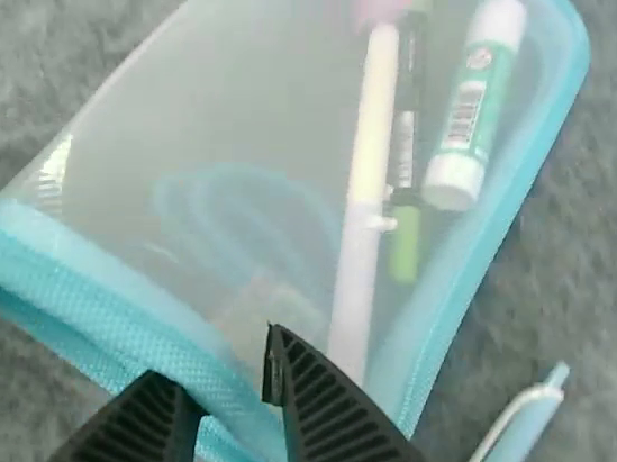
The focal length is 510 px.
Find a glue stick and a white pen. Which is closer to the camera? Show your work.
Glue stick: pixel (475, 102), depth ≈ 20.7 cm
White pen: pixel (365, 224), depth ≈ 18.6 cm
Depths: 18.6 < 20.7
Answer: white pen
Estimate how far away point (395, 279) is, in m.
0.187
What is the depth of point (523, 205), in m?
0.202
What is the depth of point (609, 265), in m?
0.204
